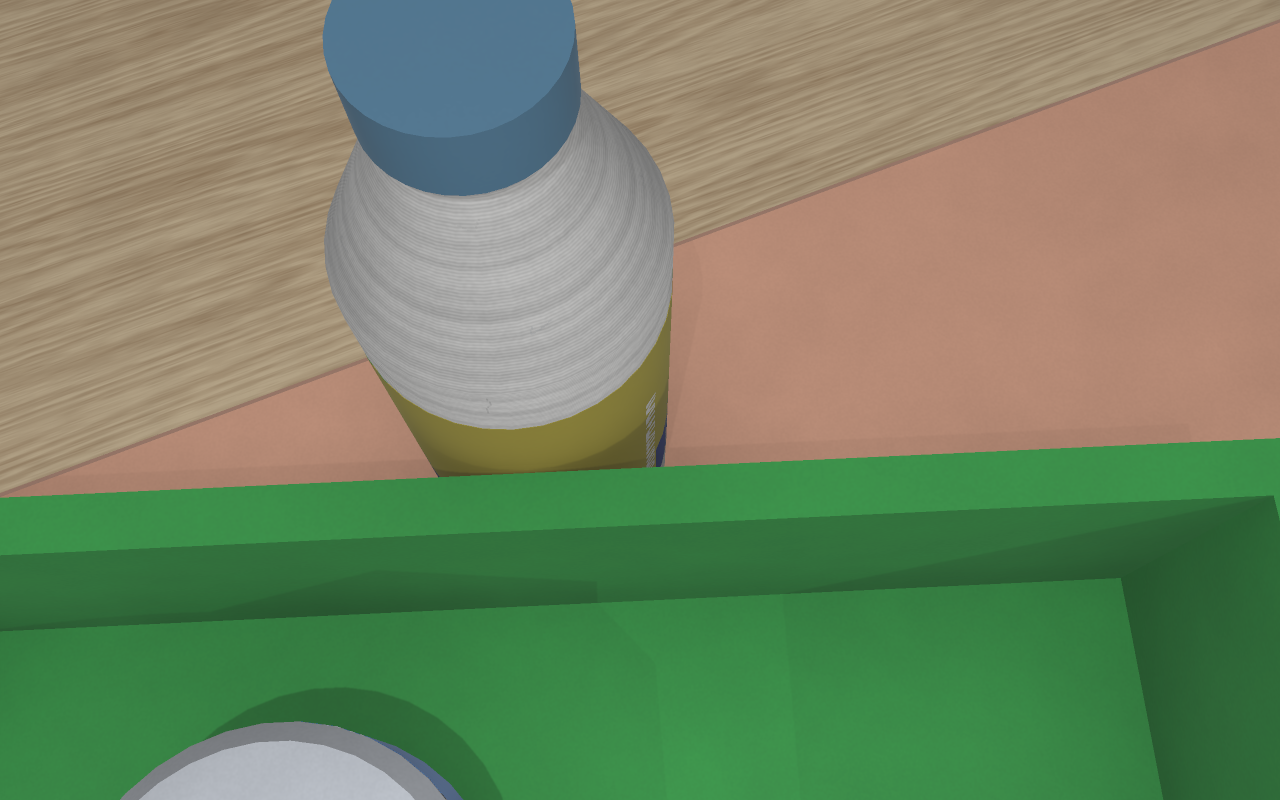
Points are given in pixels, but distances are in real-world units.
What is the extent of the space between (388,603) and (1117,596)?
0.556 ft

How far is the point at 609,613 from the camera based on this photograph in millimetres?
273

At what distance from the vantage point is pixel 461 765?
0.262 m

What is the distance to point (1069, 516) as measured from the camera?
0.216 meters

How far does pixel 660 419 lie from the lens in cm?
24.0

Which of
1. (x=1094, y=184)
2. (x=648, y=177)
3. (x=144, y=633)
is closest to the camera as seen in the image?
(x=648, y=177)

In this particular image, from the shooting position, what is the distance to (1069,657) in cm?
26.9

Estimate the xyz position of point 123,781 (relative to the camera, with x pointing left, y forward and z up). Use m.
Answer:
(0.116, 0.261, -0.086)

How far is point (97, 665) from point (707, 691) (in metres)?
0.141

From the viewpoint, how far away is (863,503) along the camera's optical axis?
20.8cm

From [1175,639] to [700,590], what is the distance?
0.336 feet

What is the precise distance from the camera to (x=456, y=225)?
15.3 cm

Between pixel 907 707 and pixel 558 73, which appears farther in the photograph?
pixel 907 707

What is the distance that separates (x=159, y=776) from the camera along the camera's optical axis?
229 mm

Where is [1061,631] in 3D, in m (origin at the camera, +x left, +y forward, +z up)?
(-0.098, 0.271, -0.054)

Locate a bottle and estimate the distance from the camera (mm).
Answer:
(498, 239), 155 mm

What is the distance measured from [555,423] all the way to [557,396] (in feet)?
0.037

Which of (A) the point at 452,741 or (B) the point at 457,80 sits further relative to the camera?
(A) the point at 452,741
